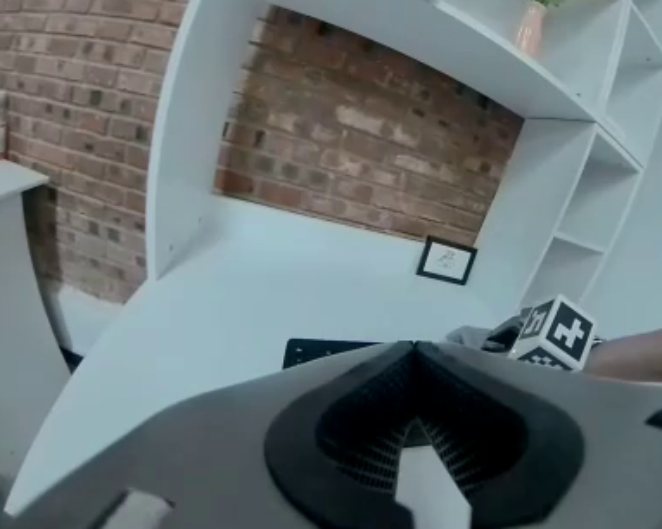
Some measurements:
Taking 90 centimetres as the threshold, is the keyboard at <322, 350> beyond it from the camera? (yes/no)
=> No.
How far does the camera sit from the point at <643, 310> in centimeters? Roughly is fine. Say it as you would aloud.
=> Thirty-eight centimetres.
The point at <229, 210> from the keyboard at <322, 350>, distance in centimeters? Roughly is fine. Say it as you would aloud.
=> Forty centimetres.
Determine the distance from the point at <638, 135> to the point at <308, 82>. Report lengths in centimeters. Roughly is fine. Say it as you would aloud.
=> Ninety centimetres.
